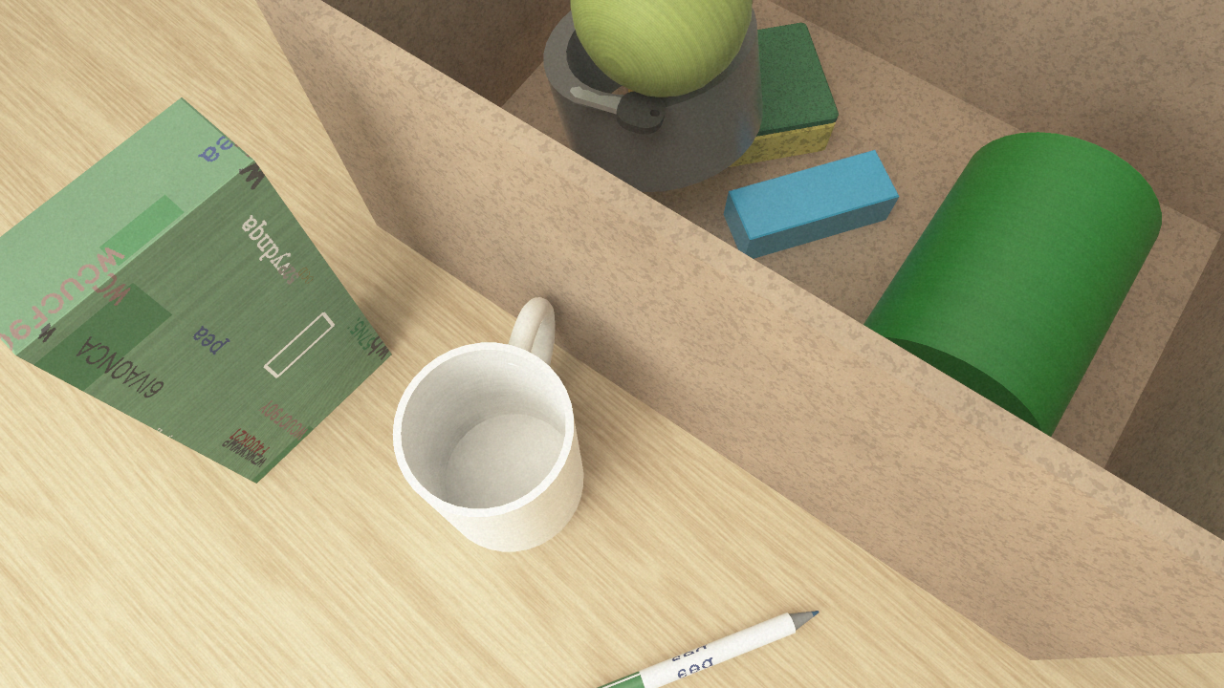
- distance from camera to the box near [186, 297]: 28.0cm
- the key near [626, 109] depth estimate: 34.5cm
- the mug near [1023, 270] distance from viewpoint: 31.2cm
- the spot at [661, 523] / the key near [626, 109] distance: 18.7cm
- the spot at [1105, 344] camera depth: 41.9cm
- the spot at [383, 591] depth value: 38.1cm
